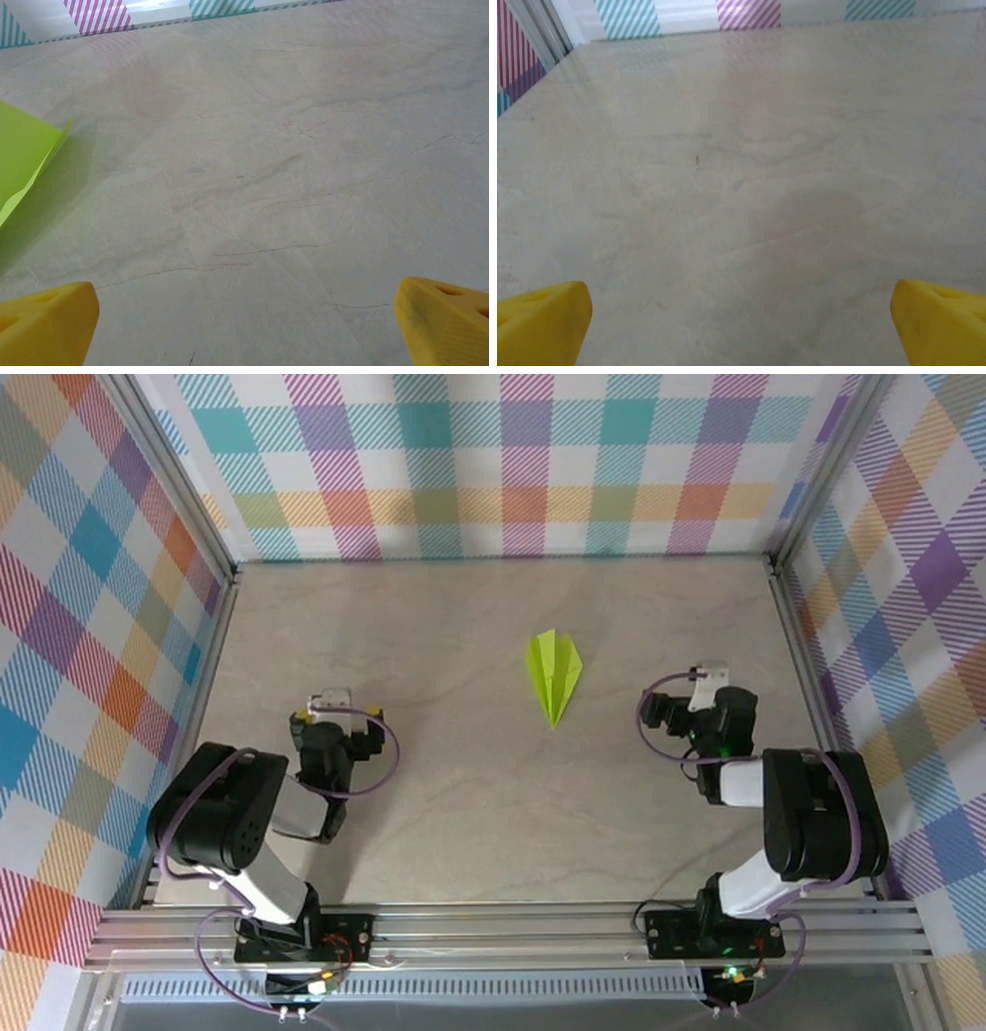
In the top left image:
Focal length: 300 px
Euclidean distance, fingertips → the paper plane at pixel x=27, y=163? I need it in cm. About 22.7 cm
